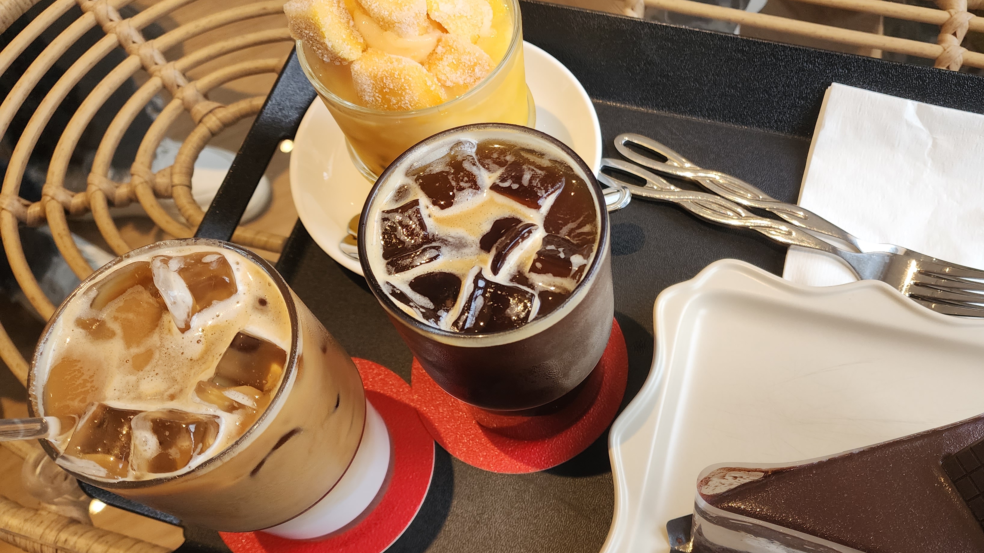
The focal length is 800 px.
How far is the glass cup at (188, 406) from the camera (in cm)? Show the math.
Endpoints: (31, 408), (374, 408)
Actual size ≈ 12.4 cm
Size in the image = 374 - 31 = 343 px
Depth = focal length × actual size / size in the image = 800 × 12.4 / 343 = 28.9 cm
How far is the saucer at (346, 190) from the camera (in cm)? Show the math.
Endpoints: (296, 210), (582, 86)
Actual size ≈ 15.5 cm
Size in the image = √((582 - 296)² + (210 - 86)²) = 312 px
Depth = focal length × actual size / size in the image = 800 × 15.5 / 312 = 39.7 cm
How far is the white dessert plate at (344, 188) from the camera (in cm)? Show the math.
Endpoints: (296, 209), (582, 85)
Actual size ≈ 15.5 cm
Size in the image = √((582 - 296)² + (209 - 85)²) = 312 px
Depth = focal length × actual size / size in the image = 800 × 15.5 / 312 = 39.7 cm
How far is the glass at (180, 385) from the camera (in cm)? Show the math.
Endpoints: (27, 385), (363, 385)
Actual size ≈ 12.1 cm
Size in the image = 363 - 27 = 336 px
Depth = focal length × actual size / size in the image = 800 × 12.1 / 336 = 28.8 cm
